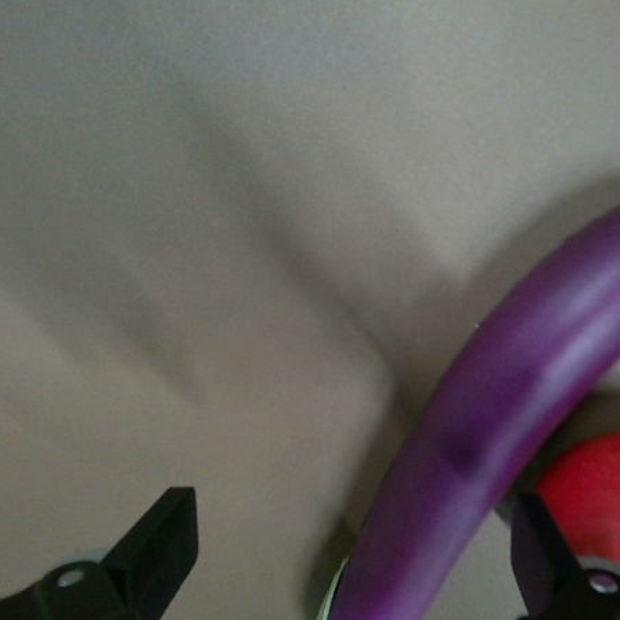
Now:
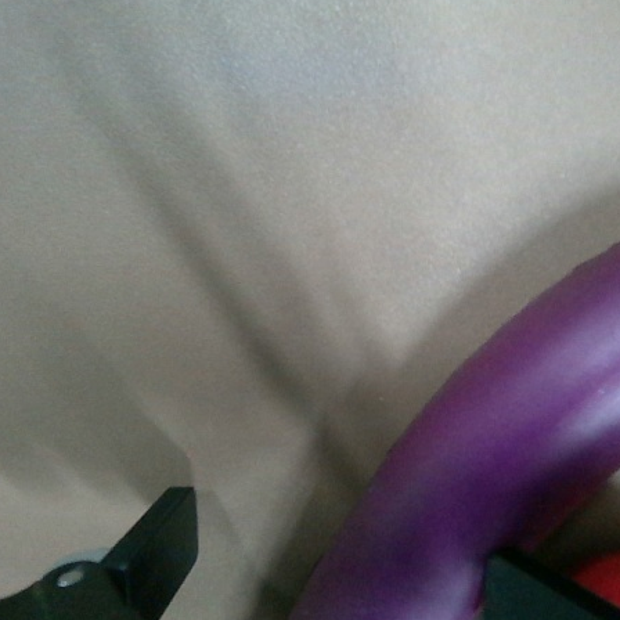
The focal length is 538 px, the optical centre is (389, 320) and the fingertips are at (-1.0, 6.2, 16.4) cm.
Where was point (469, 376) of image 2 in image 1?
[479, 340]
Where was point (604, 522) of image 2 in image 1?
[594, 415]
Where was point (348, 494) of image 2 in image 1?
[403, 422]
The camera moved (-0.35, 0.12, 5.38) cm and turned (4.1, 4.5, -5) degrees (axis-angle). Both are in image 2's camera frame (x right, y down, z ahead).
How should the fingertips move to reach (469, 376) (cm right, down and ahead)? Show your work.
Same point in image 1: (479, 340)
Lens distortion: small
Without the rotation = (479, 340) rotated by (-4.1, -4.5, 5) degrees = (433, 384)
Disparity in x = 433 - 469 = -36 px
Pixels from centre = 433 - 389 = 44 px
Depth = (focal length * move right - pixels from centre * move ahead) / disparity = (538 * (-0.35) - 44 * 5.38) / (-36) = (-188.3 - 236.72) / (-36) = -425.02 / (-36) = 11.8 cm
Right of the camera = (x - centre x) * depth / focal length = (469 - 389) * 11.8 / 538 = 1.8 cm
Down from the camera = (y - centre y) * depth / focal length = (376 - 320) * 11.8 / 538 = 1.2 cm
From the fingertips = (right, down, depth) - fingertips = (1.8, 1.2, 11.8) - (-1.0, 6.2, 16.4) = (2.8, -5.0, -4.6) cm
Between the fingers? no
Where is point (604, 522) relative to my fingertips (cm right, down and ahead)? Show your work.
Same point in image 1: (594, 415)
Lens distortion: small
Without the rotation = (594, 415) rotated by (-4.1, -4.5, 5) degrees = (539, 468)
Disparity in x = 539 - 604 = -65 px
Pixels from centre = 539 - 389 = 150 px
Depth = (focal length * move right - pixels from centre * move ahead) / disparity = (538 * (-0.35) - 150 * 5.38) / (-65) = (-188.3 - 807) / (-65) = -995.3 / (-65) = 15.3 cm
Right of the camera = (x - centre x) * depth / focal length = (604 - 389) * 15.3 / 538 = 6.1 cm
Down from the camera = (y - centre y) * depth / focal length = (522 - 320) * 15.3 / 538 = 5.7 cm
From the fingertips = (right, down, depth) - fingertips = (6.1, 5.7, 15.3) - (-1.0, 6.2, 16.4) = (7.1, -0.5, -1.1) cm
Between the fingers? no
